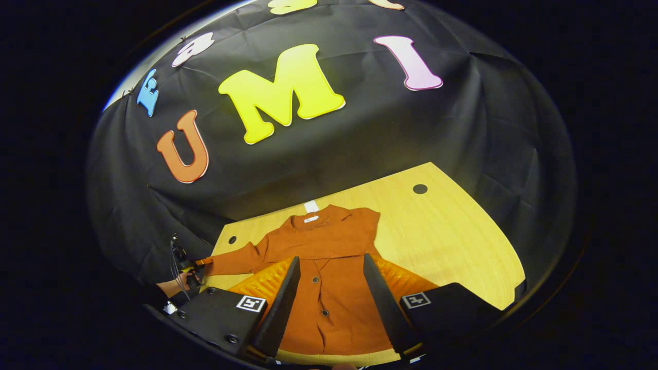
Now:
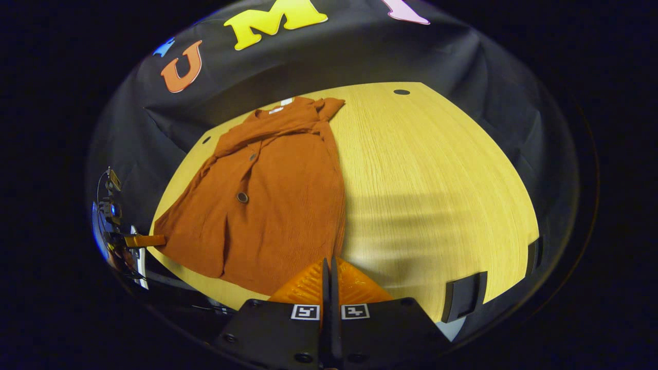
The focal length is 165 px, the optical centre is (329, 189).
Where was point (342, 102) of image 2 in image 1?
[377, 215]
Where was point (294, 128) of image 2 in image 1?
[345, 250]
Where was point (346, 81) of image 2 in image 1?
[366, 178]
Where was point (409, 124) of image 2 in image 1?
[435, 234]
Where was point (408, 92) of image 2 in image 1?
[426, 188]
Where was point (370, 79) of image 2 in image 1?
[387, 172]
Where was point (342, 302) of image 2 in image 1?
on the gripper
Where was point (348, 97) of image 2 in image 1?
[375, 202]
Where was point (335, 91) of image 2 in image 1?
[358, 190]
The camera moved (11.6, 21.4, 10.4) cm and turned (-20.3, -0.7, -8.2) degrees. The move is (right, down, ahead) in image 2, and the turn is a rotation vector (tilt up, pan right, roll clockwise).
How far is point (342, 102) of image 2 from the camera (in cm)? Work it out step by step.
In image 1: (377, 215)
Lens distortion: too large to triangulate
Depth: about 42.8 cm
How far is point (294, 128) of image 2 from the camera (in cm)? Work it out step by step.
In image 1: (345, 250)
Lens distortion: too large to triangulate
Depth: about 37.1 cm
